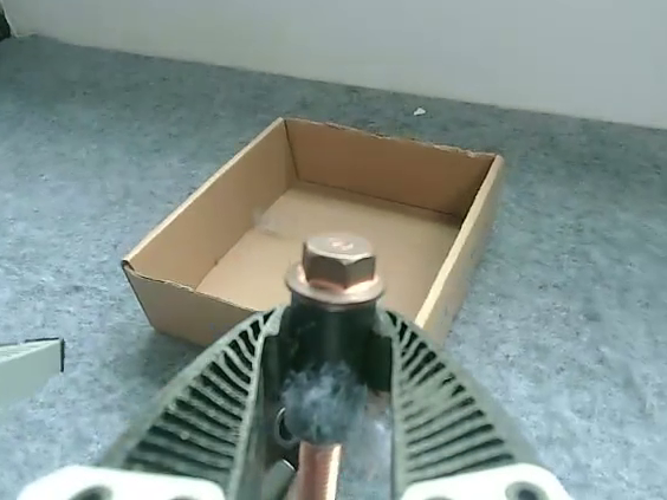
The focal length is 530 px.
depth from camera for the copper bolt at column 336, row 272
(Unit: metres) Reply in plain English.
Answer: I'd estimate 0.11 m.
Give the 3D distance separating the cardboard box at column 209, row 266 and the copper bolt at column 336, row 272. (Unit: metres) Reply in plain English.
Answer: About 0.23 m, straight-line.
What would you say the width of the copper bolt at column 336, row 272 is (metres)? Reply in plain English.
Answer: About 0.02 m across.
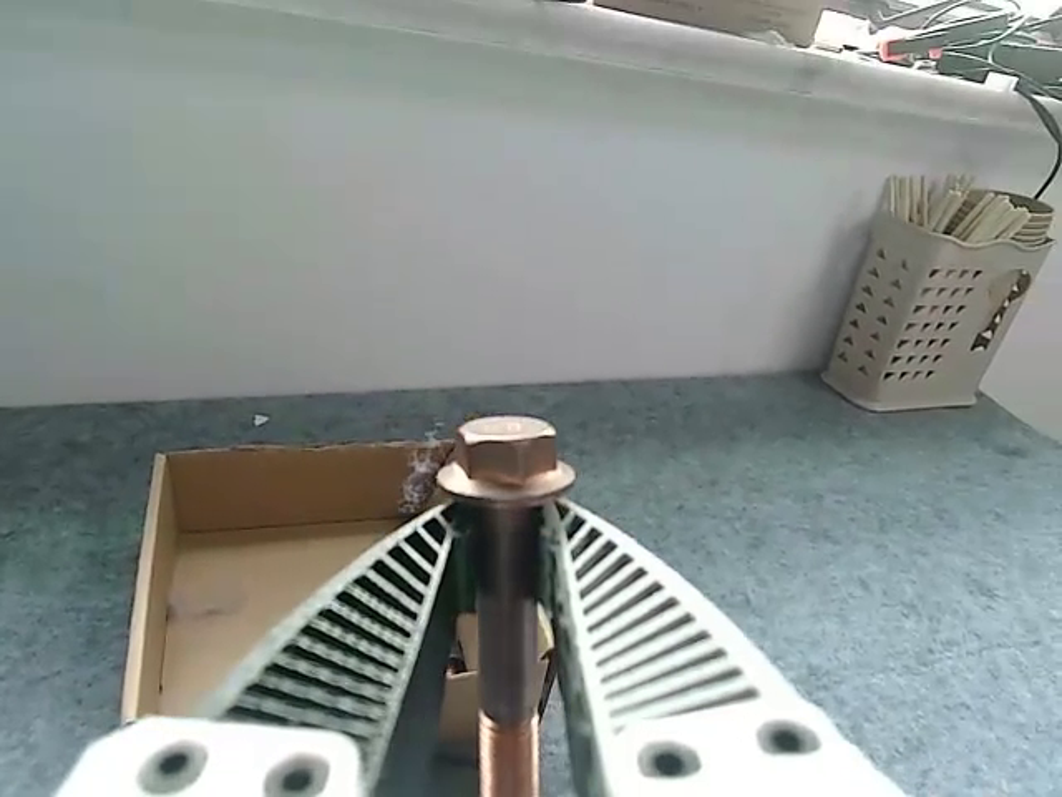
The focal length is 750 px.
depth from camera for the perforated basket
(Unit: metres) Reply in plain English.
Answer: I'd estimate 0.61 m.
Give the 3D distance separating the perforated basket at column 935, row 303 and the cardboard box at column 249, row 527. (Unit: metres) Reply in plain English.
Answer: About 0.54 m, straight-line.
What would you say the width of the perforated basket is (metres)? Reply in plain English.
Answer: About 0.14 m across.
